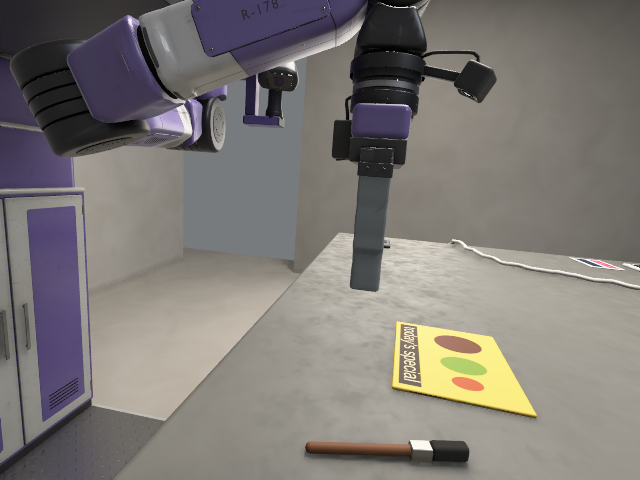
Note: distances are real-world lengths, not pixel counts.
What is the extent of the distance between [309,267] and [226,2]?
950 mm

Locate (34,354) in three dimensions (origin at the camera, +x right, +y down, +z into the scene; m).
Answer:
(-0.816, 0.327, 0.996)

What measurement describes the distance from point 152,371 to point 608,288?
79.68 inches

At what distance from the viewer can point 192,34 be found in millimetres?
299

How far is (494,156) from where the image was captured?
10.671 ft

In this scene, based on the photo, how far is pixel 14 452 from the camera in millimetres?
968

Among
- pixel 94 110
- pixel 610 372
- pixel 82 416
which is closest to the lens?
pixel 94 110

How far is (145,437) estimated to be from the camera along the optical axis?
1.111 metres

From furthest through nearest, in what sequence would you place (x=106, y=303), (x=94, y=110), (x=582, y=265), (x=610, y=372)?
(x=106, y=303) → (x=582, y=265) → (x=610, y=372) → (x=94, y=110)

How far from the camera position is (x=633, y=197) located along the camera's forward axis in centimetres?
310.2

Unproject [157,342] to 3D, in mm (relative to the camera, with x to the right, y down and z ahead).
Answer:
(-975, 615, 2089)

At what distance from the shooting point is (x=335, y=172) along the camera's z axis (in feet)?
11.628

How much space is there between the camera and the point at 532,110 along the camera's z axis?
3.135 metres

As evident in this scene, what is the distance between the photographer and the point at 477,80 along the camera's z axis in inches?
11.30

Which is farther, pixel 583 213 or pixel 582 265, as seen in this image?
pixel 583 213

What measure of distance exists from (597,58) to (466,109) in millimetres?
1103

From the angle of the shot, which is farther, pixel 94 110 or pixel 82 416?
pixel 82 416

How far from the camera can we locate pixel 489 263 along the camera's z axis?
1483mm

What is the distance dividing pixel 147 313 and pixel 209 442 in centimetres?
237.6

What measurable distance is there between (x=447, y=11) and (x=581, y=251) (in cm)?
252.2

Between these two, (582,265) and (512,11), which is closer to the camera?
(582,265)

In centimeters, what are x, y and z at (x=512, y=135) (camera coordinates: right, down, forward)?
(176.8, -96.0, 319.7)

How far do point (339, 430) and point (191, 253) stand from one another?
164.99 inches
